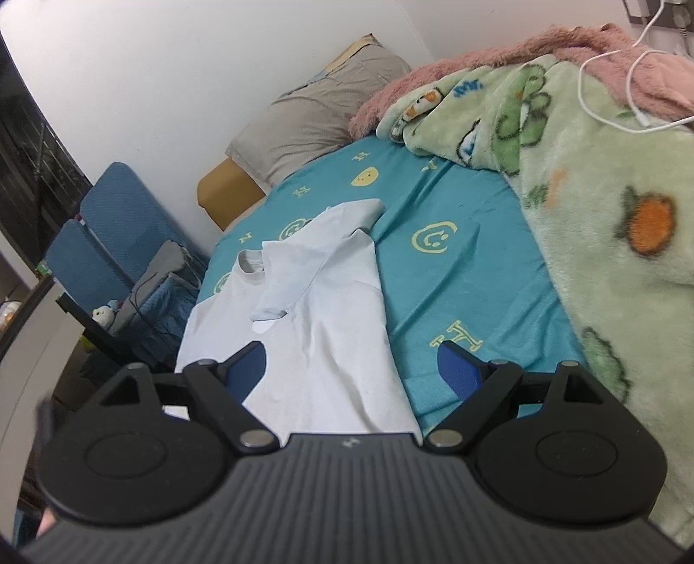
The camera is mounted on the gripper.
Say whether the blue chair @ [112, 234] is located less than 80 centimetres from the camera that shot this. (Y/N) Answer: N
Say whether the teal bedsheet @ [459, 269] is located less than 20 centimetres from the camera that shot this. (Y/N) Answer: N
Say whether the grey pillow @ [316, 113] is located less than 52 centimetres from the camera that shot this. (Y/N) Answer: N
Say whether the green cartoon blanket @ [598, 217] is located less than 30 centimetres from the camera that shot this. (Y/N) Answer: Y
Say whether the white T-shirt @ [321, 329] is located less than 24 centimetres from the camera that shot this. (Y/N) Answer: N
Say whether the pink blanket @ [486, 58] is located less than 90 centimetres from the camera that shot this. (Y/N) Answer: Y
